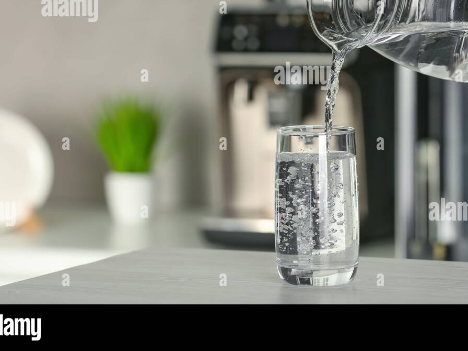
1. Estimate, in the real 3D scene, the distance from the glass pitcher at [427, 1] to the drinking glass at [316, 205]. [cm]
Around 19.0 centimetres.
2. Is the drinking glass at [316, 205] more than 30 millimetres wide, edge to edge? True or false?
True.
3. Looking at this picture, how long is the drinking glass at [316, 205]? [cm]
Around 12.5 centimetres.
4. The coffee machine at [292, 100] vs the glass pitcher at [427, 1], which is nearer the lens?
The glass pitcher.
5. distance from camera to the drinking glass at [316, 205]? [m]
Around 0.875 metres.
